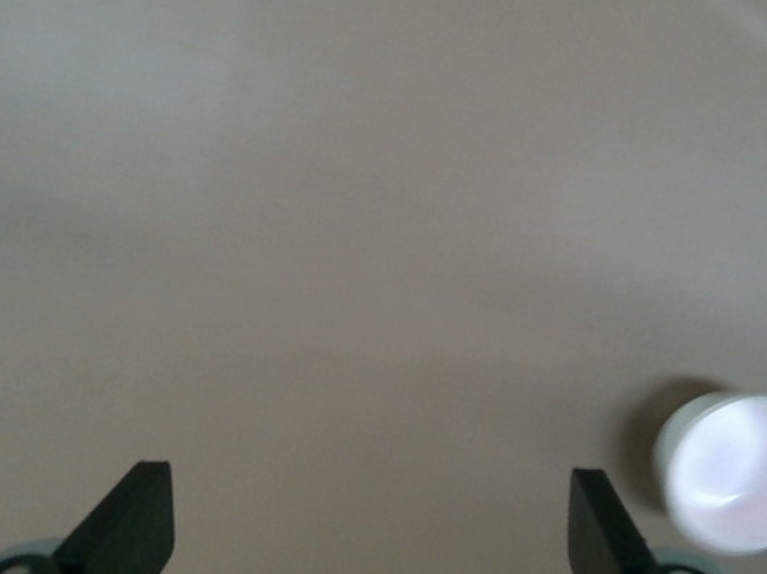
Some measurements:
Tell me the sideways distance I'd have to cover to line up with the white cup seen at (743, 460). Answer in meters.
Right 0.255 metres.

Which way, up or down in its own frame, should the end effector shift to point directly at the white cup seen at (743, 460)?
Down.

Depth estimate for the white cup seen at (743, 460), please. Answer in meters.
0.500 metres.

